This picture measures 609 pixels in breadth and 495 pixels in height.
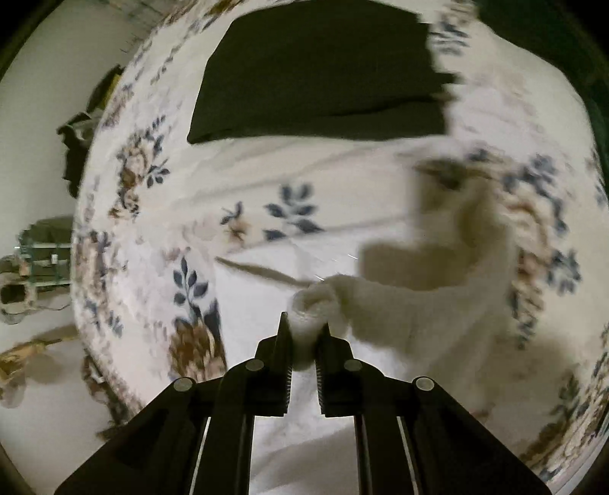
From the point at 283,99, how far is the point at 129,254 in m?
0.271

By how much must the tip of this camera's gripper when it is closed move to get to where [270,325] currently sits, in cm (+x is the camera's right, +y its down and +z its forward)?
(-2.5, 1.5, 4.6)

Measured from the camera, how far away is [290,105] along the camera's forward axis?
15.1cm

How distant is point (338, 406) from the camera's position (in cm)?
6.5

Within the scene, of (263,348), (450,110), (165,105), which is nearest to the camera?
(263,348)

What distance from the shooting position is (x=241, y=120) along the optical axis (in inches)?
6.73

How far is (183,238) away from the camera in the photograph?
0.699 ft

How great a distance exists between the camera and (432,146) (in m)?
0.132

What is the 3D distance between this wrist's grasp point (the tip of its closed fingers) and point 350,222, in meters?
0.075

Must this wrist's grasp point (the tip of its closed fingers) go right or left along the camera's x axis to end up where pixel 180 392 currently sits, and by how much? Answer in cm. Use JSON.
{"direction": "left", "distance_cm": 4.1}

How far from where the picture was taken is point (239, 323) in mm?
187

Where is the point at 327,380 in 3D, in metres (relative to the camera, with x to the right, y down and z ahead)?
(0.009, 0.042, 0.073)

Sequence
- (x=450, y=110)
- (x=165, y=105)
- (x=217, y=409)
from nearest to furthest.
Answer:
1. (x=217, y=409)
2. (x=450, y=110)
3. (x=165, y=105)

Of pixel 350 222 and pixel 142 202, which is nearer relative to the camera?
pixel 350 222

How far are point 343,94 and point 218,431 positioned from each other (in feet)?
0.629

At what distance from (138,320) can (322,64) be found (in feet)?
1.158

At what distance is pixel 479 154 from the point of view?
4.78 inches

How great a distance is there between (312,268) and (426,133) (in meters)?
0.129

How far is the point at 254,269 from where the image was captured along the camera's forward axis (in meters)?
0.183

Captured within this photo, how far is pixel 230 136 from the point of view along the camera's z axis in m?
0.187

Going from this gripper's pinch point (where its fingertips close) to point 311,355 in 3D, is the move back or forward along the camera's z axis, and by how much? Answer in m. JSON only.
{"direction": "back", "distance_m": 0.030}

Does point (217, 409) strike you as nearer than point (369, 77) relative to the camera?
Yes

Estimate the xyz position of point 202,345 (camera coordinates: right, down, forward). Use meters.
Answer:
(-0.098, 0.086, 0.206)

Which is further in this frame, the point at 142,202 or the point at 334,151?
the point at 142,202

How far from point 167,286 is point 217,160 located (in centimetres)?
14.2

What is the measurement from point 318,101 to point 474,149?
121 mm

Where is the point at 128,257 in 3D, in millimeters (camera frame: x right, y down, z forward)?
(-239, -2, 258)
